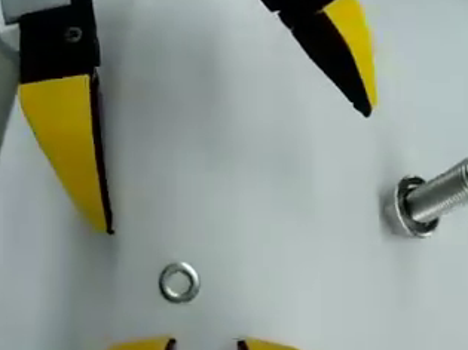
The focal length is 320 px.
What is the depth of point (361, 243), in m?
0.151
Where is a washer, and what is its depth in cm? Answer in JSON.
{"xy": [179, 279], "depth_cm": 14.6}
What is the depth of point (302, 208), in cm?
15.7
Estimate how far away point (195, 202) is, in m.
0.158
